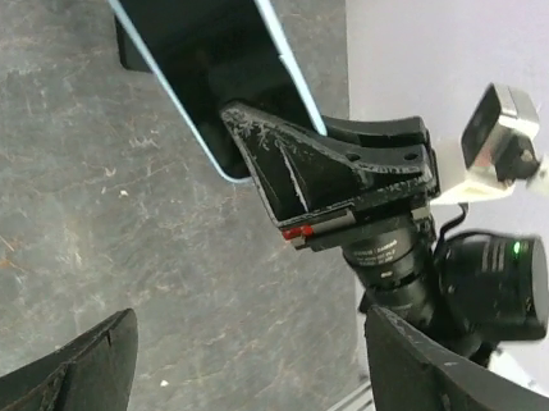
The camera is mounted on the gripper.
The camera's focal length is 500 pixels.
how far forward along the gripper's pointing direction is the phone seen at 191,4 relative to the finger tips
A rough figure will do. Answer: 18 centimetres from the fingertips.
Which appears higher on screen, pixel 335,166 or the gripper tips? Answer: In the frame, pixel 335,166 appears higher than the gripper tips.
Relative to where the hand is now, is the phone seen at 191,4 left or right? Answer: Left, judging by the image.
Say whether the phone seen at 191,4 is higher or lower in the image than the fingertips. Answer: In the image, the phone seen at 191,4 appears higher than the fingertips.
